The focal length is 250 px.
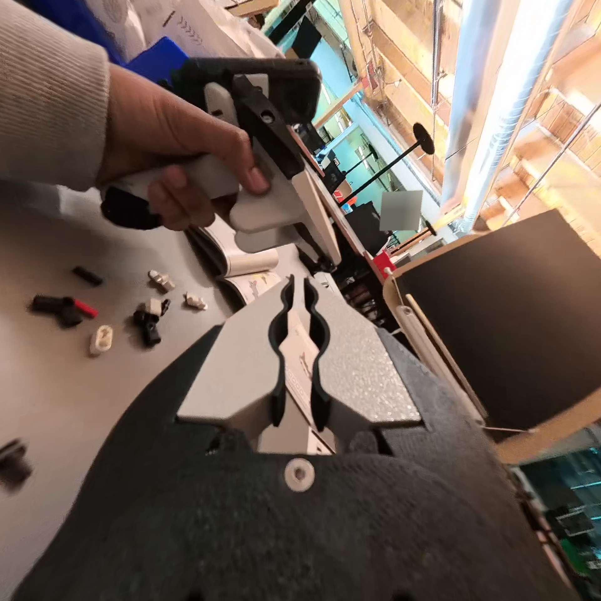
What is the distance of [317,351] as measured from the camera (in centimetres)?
38.8

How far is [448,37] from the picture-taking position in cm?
387.8

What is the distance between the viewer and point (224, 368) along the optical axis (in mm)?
77

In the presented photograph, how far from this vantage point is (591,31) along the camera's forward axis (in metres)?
2.355

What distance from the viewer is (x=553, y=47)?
2.003 m

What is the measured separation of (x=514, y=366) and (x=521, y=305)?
10.8cm

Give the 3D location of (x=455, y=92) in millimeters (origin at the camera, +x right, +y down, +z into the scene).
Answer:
(1765, -2368, 2875)

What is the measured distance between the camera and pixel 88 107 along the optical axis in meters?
0.130

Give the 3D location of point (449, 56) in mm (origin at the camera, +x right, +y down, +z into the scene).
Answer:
(2349, -3864, 3988)

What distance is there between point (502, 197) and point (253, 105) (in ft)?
19.937

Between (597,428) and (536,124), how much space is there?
5.825 m

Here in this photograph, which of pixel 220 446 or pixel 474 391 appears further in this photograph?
pixel 474 391

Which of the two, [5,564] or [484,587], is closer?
[484,587]

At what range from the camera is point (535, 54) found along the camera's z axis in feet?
6.785

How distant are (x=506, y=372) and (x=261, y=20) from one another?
4531 mm

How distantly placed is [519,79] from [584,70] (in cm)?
68.4

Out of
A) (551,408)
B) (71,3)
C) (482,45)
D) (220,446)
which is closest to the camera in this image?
(220,446)

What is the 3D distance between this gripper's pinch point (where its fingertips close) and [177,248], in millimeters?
164

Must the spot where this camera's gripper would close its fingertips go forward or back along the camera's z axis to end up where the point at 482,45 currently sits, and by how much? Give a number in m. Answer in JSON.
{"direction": "forward", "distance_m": 2.361}

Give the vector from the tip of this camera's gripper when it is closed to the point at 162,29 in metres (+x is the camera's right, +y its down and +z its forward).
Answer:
(-0.145, -0.270, 0.112)

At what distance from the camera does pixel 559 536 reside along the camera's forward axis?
319.9cm

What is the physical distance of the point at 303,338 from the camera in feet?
1.219

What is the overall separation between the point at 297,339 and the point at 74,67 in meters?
0.304

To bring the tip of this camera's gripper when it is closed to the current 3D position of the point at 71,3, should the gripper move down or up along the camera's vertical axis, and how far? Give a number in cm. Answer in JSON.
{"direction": "up", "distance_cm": 27.6}

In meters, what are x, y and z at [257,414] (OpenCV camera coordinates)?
(-0.012, 0.031, 0.068)

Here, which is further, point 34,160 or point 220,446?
point 34,160

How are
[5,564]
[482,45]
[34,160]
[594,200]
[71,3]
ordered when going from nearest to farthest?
[5,564], [34,160], [71,3], [482,45], [594,200]
